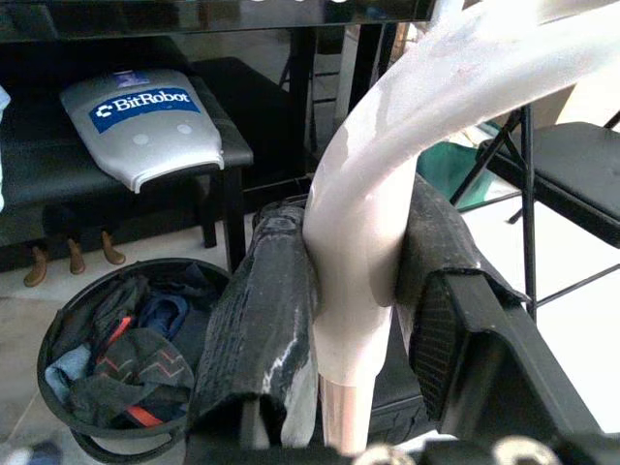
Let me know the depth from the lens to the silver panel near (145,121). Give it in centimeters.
51.8 centimeters
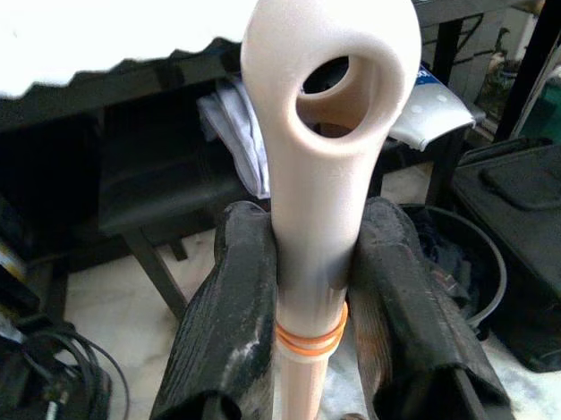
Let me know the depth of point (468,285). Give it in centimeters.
60.8 centimeters
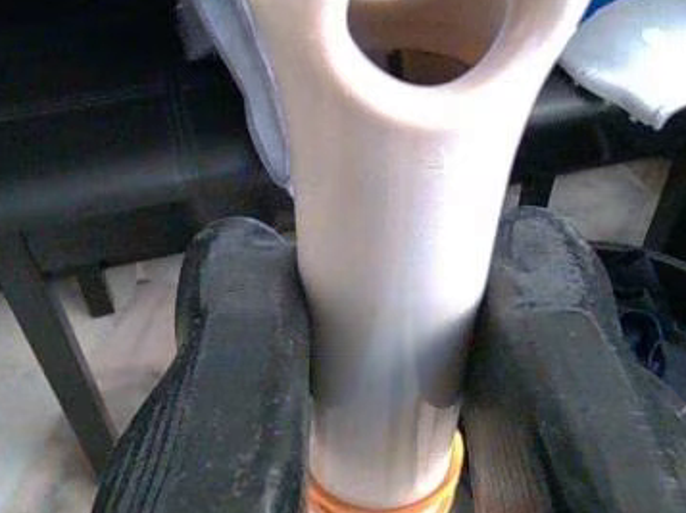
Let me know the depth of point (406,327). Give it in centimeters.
8.1 centimeters
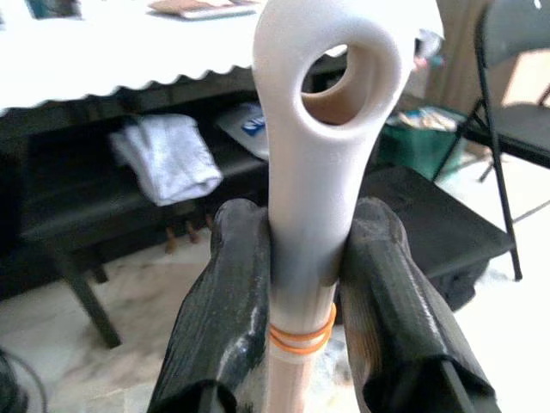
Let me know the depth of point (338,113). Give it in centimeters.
7.1 centimeters
